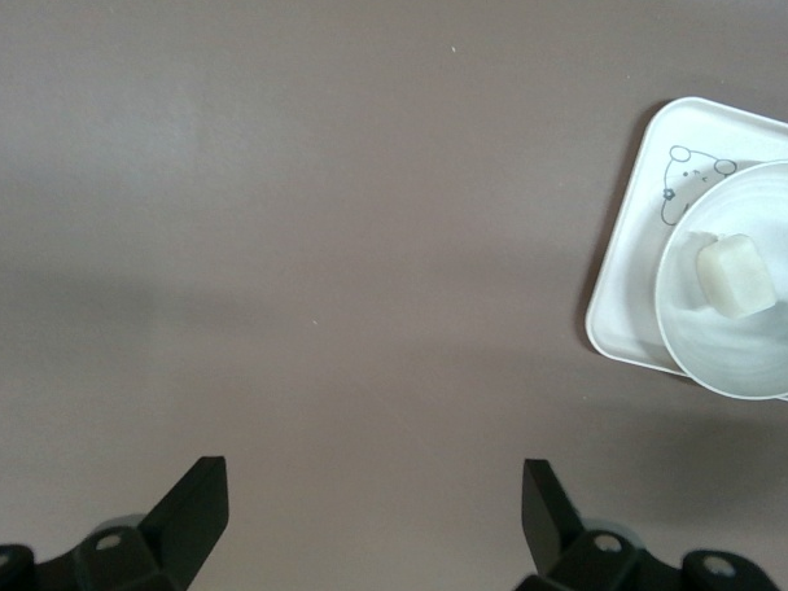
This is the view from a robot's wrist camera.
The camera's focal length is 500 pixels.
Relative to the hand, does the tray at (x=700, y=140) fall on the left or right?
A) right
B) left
A)
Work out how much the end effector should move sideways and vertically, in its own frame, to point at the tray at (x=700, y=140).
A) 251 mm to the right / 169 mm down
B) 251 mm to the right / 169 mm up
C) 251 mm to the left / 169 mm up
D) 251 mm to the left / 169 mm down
B)
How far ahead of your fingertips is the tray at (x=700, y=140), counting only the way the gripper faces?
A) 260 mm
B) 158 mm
A)
